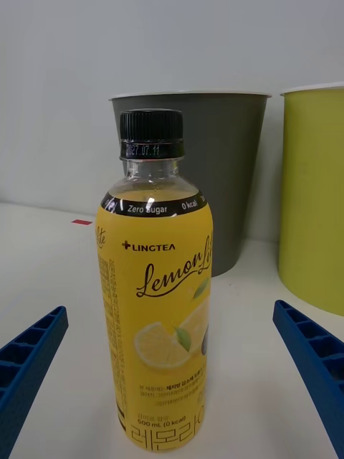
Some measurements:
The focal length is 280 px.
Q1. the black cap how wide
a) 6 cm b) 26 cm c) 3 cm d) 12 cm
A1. c)

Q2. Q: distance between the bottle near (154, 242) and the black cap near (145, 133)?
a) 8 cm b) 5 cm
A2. b)

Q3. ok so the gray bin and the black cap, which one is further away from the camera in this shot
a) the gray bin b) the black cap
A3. a)

